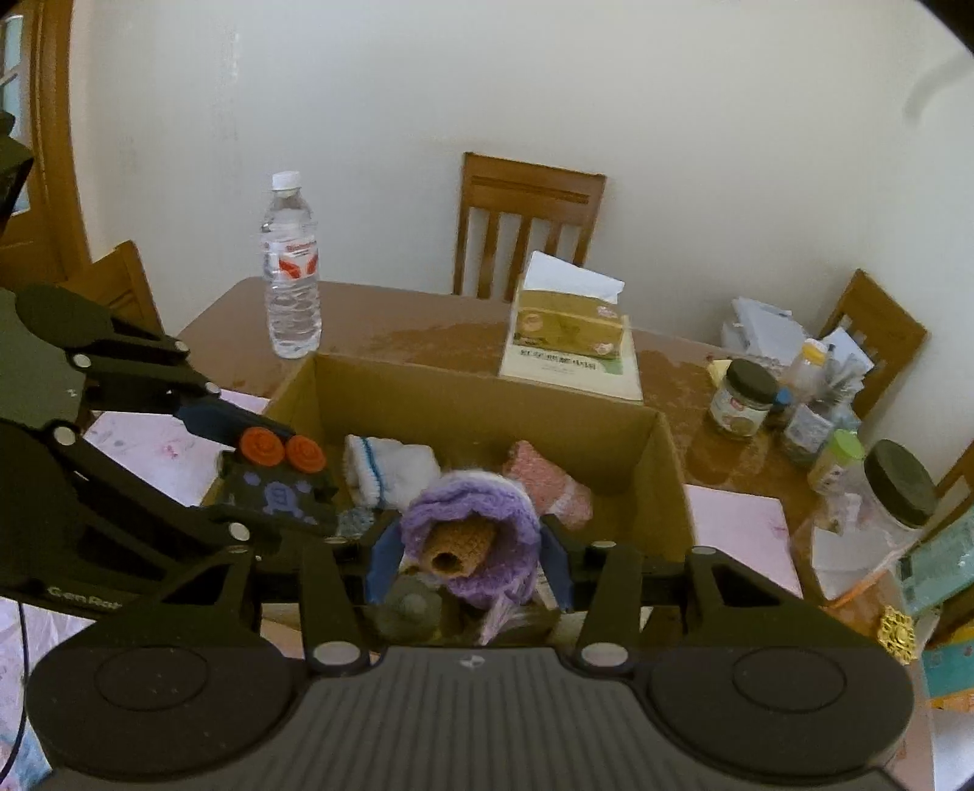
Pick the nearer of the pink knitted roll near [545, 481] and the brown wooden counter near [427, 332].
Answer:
the pink knitted roll
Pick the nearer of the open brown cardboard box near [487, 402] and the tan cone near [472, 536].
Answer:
the tan cone
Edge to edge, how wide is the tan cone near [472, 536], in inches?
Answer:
0.7 in
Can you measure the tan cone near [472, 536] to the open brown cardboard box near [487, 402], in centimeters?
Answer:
23.0 cm
